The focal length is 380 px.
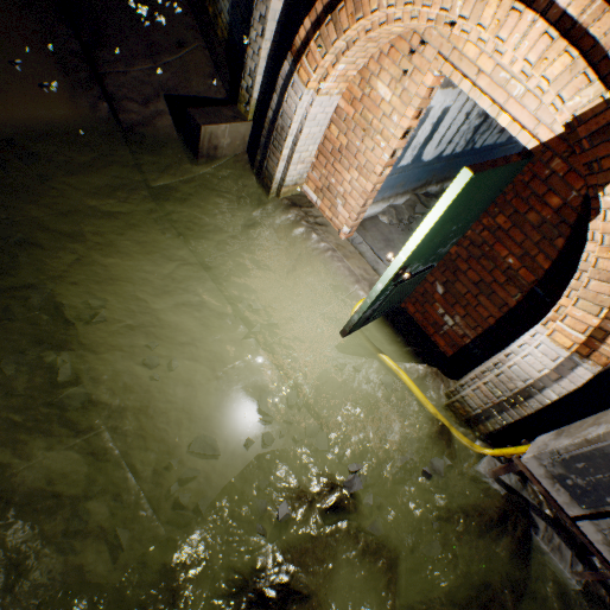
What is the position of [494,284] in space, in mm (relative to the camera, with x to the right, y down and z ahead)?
(1846, -193, 3613)

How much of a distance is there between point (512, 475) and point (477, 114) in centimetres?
463

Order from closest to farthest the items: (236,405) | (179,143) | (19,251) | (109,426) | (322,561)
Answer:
(322,561) < (109,426) < (236,405) < (19,251) < (179,143)

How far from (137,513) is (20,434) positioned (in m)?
1.05

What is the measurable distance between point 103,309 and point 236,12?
382 centimetres

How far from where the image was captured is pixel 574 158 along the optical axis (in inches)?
111

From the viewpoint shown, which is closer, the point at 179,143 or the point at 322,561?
the point at 322,561

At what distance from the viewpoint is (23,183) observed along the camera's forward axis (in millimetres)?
4256

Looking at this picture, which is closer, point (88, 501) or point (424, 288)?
point (88, 501)

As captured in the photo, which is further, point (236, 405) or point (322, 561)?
point (236, 405)

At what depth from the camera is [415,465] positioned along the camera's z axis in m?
3.61

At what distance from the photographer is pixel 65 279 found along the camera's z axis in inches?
155

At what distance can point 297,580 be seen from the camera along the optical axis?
8.69 ft

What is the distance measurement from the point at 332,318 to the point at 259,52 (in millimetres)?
3066

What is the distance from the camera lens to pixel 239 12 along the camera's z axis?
15.6 feet

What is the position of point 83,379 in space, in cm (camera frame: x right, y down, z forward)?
(-195, 67, 344)

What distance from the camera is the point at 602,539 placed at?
9.55ft

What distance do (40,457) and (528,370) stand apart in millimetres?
3924

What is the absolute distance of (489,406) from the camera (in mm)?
3532

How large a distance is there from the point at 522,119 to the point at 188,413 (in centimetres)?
378

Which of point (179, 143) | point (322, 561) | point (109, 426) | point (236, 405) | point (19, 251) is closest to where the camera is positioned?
point (322, 561)

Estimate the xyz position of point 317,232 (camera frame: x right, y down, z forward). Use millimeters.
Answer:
(172, -905, 4853)

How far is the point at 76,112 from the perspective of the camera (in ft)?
15.3
